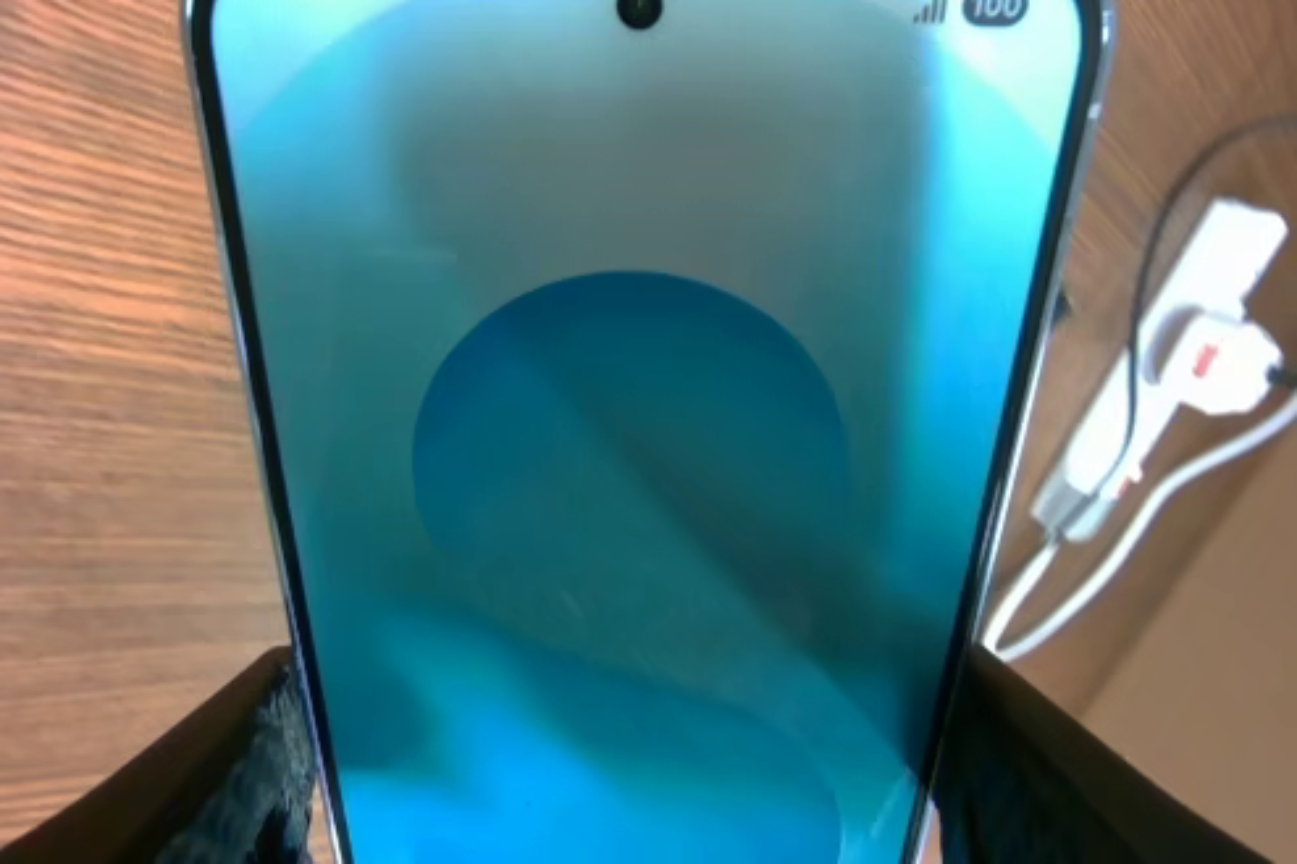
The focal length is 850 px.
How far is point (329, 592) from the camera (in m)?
0.084
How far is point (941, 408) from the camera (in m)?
0.075
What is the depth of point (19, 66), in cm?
14.8
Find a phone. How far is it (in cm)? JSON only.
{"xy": [644, 172], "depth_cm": 6.7}
